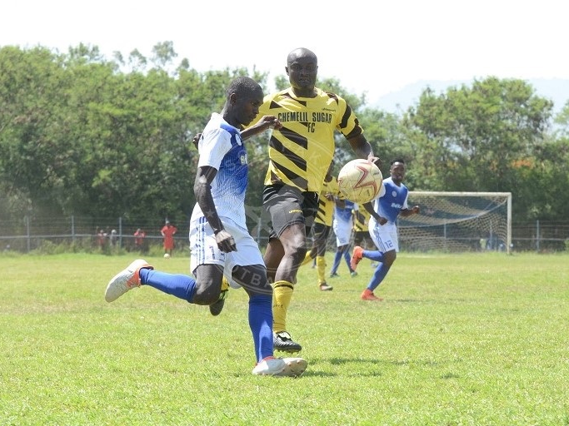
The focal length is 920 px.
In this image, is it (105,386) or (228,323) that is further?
(228,323)

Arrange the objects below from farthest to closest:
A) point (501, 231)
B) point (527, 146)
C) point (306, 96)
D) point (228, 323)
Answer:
point (527, 146), point (501, 231), point (228, 323), point (306, 96)

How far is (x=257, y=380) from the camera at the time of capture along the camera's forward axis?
594cm

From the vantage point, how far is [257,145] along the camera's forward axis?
48.0 m

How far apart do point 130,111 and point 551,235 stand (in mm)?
22158

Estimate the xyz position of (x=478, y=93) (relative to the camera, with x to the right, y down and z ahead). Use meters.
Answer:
(11.06, -6.81, 52.57)

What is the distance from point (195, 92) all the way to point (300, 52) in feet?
146

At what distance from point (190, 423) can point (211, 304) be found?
2.07m

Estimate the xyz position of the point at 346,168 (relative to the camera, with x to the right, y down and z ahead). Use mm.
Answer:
(558, -403, 8339)

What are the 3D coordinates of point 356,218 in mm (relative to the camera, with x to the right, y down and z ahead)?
(1903, 144, 24496)

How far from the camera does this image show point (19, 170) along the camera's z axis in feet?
148

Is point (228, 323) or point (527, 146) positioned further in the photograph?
point (527, 146)

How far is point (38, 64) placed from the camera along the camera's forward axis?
162 ft

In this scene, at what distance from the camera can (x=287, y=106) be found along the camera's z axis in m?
8.15

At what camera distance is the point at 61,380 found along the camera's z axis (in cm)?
603

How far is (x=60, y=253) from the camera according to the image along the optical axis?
39.3 metres

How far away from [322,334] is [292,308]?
335 centimetres

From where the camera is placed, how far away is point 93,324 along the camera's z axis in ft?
32.3

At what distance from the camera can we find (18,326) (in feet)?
31.8

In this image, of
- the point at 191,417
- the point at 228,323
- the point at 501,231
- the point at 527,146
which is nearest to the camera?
the point at 191,417

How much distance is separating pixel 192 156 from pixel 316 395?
43853 mm

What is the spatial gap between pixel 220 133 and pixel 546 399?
274cm

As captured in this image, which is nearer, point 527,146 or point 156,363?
point 156,363
